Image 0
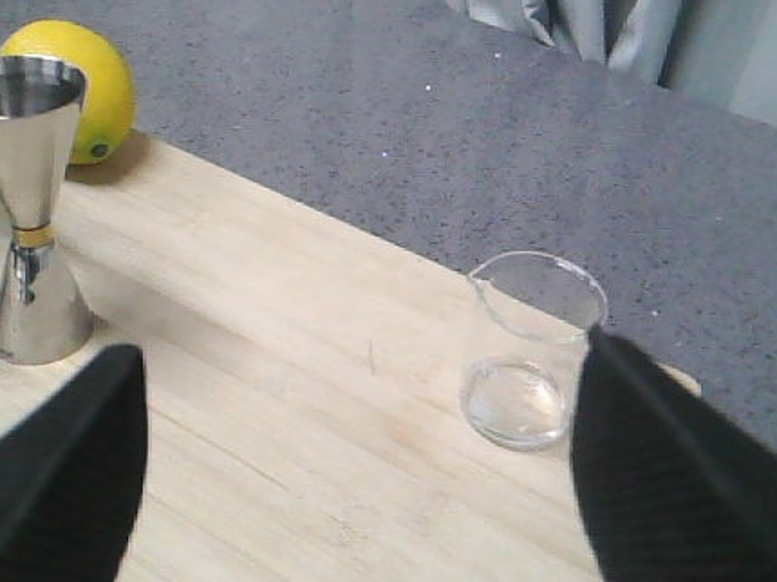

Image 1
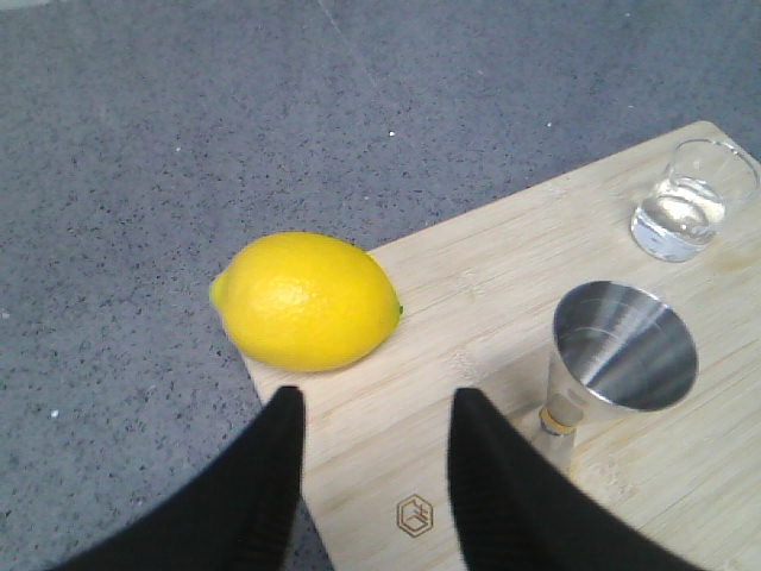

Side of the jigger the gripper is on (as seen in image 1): left
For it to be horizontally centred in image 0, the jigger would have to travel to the right.
